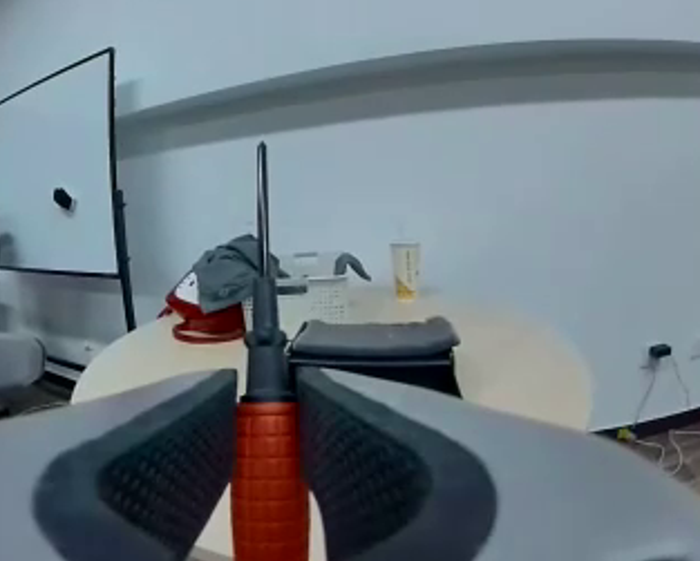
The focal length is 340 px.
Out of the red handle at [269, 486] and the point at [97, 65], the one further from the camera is the point at [97, 65].
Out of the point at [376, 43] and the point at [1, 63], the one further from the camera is the point at [1, 63].
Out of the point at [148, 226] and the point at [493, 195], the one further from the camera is the point at [148, 226].
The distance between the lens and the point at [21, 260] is 1.159 metres.
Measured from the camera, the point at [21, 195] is 1.075 metres away.
